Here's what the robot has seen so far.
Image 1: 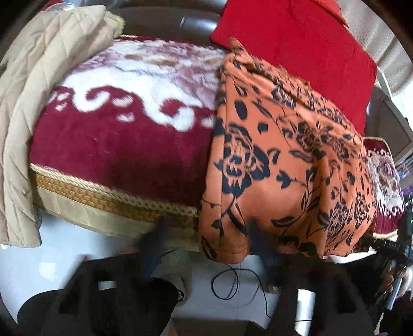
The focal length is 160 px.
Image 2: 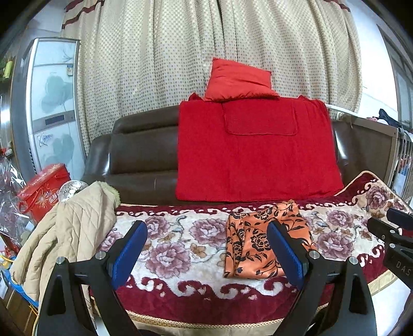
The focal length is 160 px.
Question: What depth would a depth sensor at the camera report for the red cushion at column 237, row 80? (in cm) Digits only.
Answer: 77.2

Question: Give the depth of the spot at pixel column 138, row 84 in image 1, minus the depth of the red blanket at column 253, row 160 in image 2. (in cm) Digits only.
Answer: -52.6

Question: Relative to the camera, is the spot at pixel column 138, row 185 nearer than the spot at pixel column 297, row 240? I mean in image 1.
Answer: yes

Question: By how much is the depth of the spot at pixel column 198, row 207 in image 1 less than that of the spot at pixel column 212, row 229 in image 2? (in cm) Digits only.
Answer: 34.9

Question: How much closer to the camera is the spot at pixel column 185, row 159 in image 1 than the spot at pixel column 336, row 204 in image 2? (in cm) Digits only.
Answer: 36.6

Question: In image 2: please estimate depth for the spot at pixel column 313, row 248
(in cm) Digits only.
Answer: 29.4

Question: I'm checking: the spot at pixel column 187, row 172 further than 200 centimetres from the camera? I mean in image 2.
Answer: no

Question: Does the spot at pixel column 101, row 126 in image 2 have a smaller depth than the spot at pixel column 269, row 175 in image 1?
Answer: no

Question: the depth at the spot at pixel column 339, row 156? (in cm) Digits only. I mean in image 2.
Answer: 69.8

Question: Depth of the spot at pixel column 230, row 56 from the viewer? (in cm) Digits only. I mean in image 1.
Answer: 21.5

